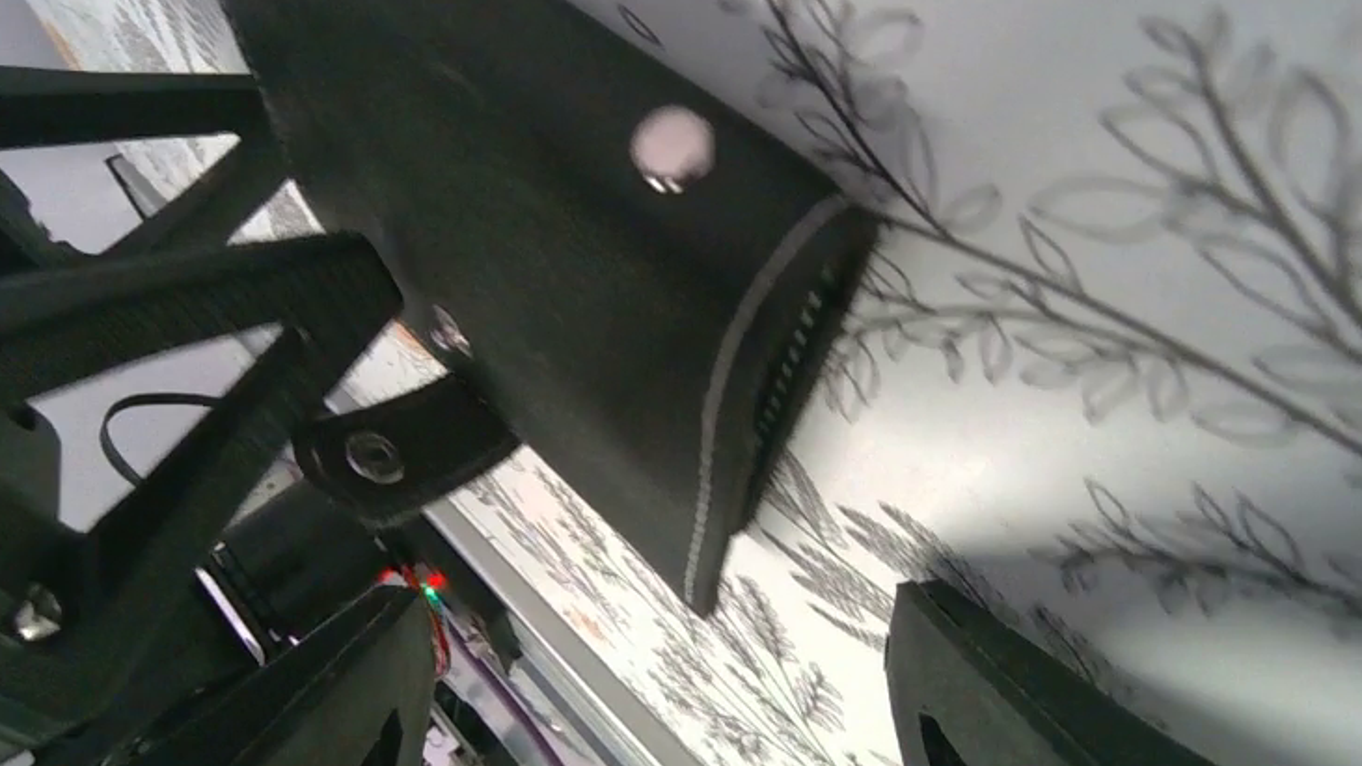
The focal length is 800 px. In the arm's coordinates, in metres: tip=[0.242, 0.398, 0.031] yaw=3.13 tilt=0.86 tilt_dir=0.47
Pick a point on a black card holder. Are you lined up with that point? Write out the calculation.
Black card holder: pixel (630, 304)
Where the gripper would land, going straight down: (728, 568)
Error right in the image ≈ -0.011 m
Error up in the image ≈ 0.040 m
Image right, in the arm's axes = (cos(yaw), sin(yaw)) = (cos(3.13), sin(3.13)) = (-1.000, 0.012)
Image up, in the arm's axes = (-sin(yaw), cos(yaw)) = (-0.012, -1.000)
Move = error right × image right + error up × image up = -0.011 × (-1.000, 0.012) + 0.040 × (-0.012, -1.000) = (0.011, -0.040) m
New position = tip + move = (0.242, 0.398) + (0.011, -0.040) = (0.253, 0.358) m
Length of the move = √(0.011² + (-0.040)²) = 0.041 m
Lined up (within 0.02 m)? 0.041 ≥ 0.02, so no
